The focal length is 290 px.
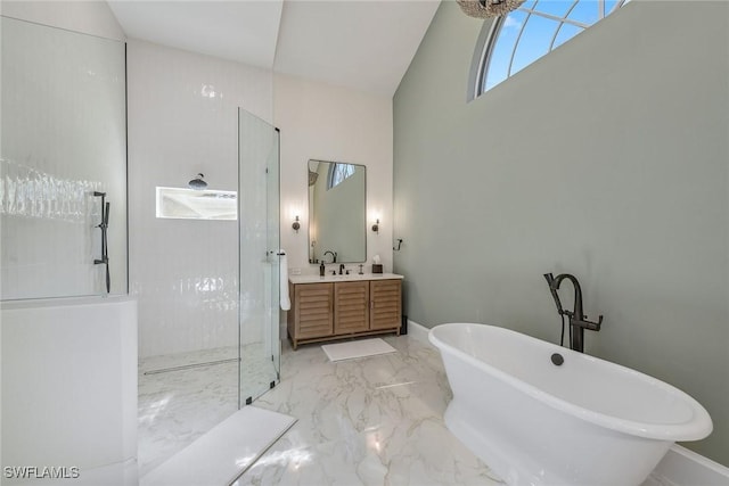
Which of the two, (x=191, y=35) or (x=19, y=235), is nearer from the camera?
(x=19, y=235)

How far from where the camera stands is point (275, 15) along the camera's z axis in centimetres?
274

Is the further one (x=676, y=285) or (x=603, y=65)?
(x=603, y=65)

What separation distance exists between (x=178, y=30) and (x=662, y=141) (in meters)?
4.01

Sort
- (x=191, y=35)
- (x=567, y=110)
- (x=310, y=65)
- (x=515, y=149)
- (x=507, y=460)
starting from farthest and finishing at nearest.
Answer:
(x=310, y=65), (x=191, y=35), (x=515, y=149), (x=567, y=110), (x=507, y=460)

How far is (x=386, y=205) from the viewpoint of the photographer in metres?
4.22

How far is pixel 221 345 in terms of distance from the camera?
3287 millimetres

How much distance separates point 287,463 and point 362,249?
2759mm

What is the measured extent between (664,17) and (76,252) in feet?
11.9

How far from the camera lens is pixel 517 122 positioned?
7.84ft

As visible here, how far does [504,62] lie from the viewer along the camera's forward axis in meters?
2.65

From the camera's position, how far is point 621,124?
1737 mm

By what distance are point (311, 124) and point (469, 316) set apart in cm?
305

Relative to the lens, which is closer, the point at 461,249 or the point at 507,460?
the point at 507,460

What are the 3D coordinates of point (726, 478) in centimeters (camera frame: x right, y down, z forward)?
(166, 108, 132)

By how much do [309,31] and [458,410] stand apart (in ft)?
13.2

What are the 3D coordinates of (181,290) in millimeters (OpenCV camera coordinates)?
(-1995, 522, 3123)

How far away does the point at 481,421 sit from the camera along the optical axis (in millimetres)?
1772

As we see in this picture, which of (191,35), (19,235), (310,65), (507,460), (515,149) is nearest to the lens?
(19,235)

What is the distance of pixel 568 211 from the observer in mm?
2033

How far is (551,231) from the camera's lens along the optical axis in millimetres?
2146

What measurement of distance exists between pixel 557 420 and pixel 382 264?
2.90 m

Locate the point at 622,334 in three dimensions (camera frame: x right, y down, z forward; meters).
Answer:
(1.58, 0.56, 1.75)
